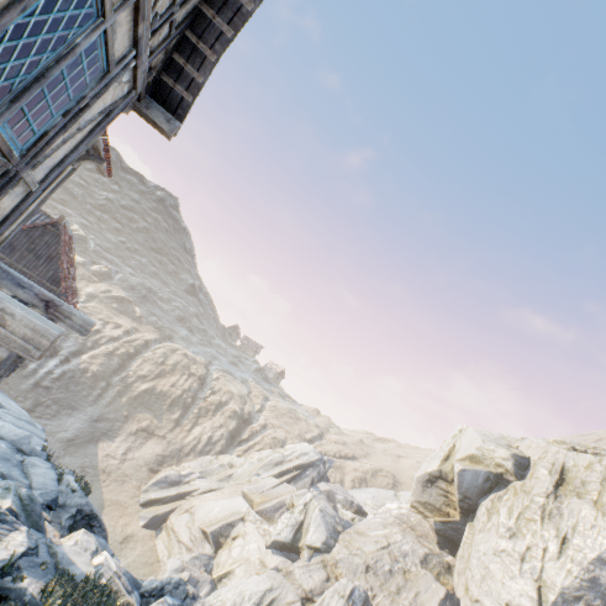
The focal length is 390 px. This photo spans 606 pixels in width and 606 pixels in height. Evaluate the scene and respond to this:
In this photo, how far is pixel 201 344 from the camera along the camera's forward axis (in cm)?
7550

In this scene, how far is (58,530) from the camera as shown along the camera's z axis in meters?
8.47

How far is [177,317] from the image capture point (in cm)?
7735

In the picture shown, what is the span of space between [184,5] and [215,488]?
126ft

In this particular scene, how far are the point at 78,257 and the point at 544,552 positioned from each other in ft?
225

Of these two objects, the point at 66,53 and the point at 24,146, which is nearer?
the point at 66,53

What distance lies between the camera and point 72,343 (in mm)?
43825

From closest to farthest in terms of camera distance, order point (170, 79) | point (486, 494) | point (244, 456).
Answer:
1. point (170, 79)
2. point (486, 494)
3. point (244, 456)

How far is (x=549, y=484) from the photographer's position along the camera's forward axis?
25.0 m

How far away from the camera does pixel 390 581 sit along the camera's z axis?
2576 cm

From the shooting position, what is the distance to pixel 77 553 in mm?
7619

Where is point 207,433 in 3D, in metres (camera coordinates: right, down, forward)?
(-10.79, 14.84, 45.57)

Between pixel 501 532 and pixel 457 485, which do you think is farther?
pixel 457 485

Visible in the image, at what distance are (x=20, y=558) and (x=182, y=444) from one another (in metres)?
38.6

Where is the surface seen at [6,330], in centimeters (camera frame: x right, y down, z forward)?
(-153, 14, 206)

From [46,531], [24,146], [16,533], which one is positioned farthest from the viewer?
[46,531]

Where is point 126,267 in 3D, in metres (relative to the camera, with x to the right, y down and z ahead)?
(-35.20, -7.24, 79.10)

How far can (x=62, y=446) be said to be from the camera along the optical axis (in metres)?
33.2

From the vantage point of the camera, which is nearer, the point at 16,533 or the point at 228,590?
the point at 16,533

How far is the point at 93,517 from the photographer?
9649 millimetres

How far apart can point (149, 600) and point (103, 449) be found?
32.5m

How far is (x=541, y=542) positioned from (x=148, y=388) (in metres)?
39.5

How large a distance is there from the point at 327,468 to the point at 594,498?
20984 mm
